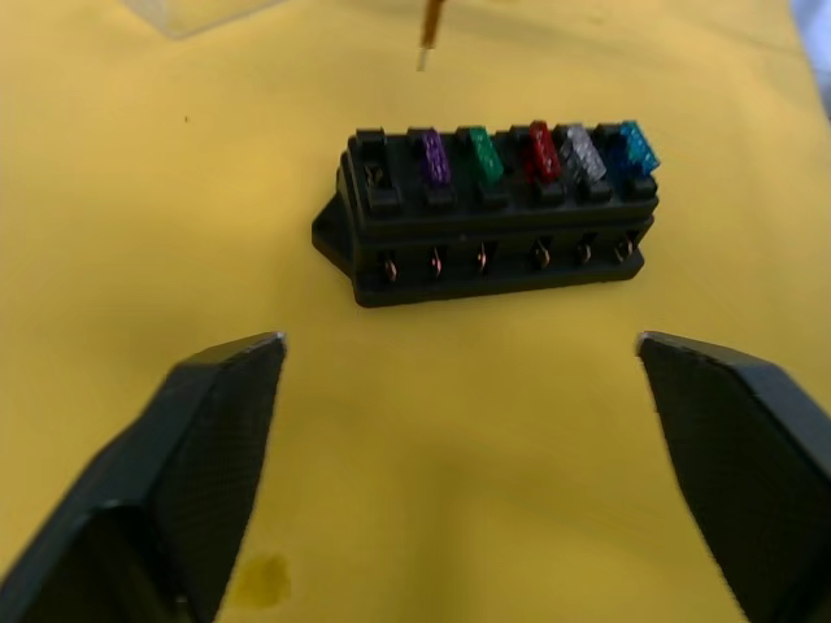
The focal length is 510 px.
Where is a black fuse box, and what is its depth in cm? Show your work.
Pixel: (509, 226)
Opposite edges: (314, 220), (657, 205)
Size in the image = sqrt((657 - 314)^2 + (220 - 205)^2) = 343 px
Actual size: about 10.3 cm
Distance = focal length * actual size / size in the image = 510 * 10.3 / 343 = 15.3 cm
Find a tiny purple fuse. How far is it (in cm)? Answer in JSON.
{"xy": [436, 168], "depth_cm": 13.7}
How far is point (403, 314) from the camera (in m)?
0.157
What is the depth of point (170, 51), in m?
0.208
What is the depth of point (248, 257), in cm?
16.0
